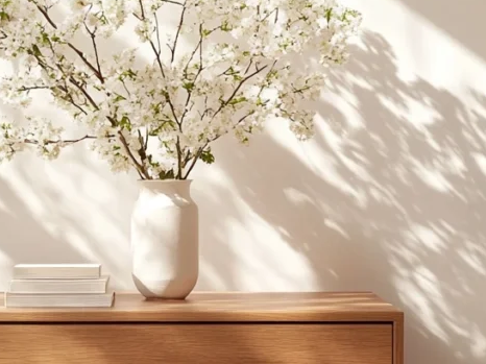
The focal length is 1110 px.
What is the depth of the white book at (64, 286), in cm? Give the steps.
Opposite edges: (9, 285), (108, 285)
True size ≈ 22.2 cm
Size in the image = 108 - 9 = 99 px
Depth = focal length × true size / size in the image = 1110 × 22.2 / 99 = 248.9 cm
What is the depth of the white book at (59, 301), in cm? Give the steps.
Opposite edges: (4, 301), (114, 299)
True size ≈ 24.5 cm
Size in the image = √((114 - 4)² + (301 - 299)²) = 110 px
Depth = focal length × true size / size in the image = 1110 × 24.5 / 110 = 247.2 cm
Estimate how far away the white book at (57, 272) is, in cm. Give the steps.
Opposite edges: (12, 272), (102, 271)
True size ≈ 20.4 cm
Size in the image = √((102 - 12)² + (272 - 271)²) = 90 px
Depth = focal length × true size / size in the image = 1110 × 20.4 / 90 = 251.6 cm
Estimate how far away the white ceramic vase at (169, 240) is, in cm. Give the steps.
Opposite edges: (164, 180), (164, 299)
True size ≈ 28.1 cm
Size in the image = 299 - 180 = 119 px
Depth = focal length × true size / size in the image = 1110 × 28.1 / 119 = 262.1 cm
